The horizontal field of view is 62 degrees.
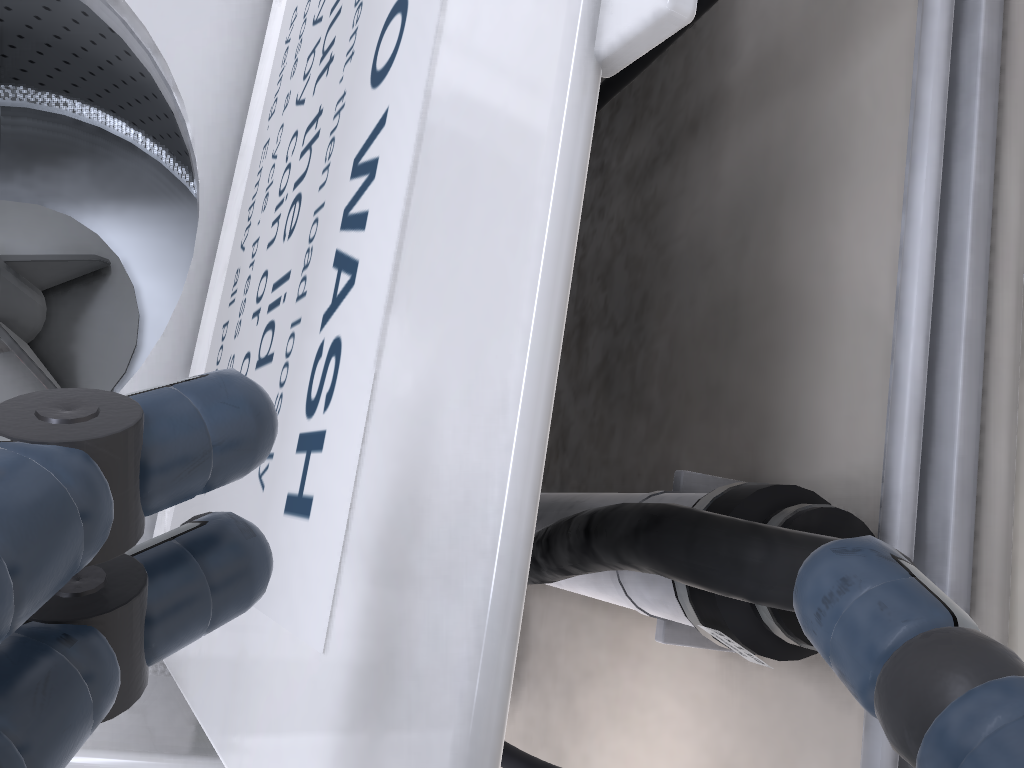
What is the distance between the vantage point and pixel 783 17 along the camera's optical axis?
715mm

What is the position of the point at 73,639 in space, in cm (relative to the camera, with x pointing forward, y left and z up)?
(9.7, 5.0, -2.9)

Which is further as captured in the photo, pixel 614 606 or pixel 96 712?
pixel 614 606

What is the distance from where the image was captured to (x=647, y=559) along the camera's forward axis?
1.339ft

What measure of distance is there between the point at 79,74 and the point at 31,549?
92.2cm

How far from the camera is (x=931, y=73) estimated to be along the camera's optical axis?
18.91 inches

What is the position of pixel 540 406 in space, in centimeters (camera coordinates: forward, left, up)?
(14.3, -0.5, -0.4)

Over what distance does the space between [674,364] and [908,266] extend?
321 millimetres

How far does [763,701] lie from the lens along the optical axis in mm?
562

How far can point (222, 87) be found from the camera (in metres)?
0.57

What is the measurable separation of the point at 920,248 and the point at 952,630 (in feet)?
1.35

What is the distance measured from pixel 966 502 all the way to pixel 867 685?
0.38m

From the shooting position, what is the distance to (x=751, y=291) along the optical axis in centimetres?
67.6

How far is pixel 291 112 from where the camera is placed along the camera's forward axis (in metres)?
0.41

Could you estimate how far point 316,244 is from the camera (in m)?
0.30

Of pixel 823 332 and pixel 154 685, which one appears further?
pixel 823 332

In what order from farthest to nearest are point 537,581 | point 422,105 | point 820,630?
1. point 537,581
2. point 422,105
3. point 820,630

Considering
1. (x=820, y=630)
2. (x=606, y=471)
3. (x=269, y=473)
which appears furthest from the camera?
(x=606, y=471)

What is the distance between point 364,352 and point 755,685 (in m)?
0.46

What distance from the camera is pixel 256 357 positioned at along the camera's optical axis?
34.9 cm

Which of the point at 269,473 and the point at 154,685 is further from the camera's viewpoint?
the point at 154,685

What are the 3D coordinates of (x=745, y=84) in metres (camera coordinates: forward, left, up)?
(0.754, -0.207, 0.266)

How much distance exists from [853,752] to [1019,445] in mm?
210
